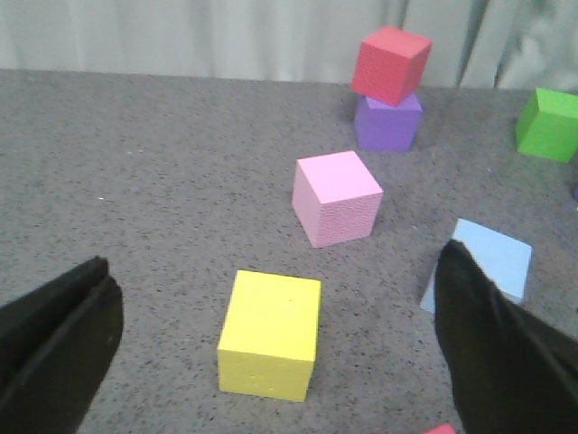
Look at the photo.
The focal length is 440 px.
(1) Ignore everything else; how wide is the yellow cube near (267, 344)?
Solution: ~6.0cm
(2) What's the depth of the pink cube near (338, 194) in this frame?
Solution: ~38.5cm
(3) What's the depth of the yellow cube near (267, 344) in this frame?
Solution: ~27.7cm
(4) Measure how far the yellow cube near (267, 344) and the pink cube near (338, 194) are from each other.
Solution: ~15.4cm
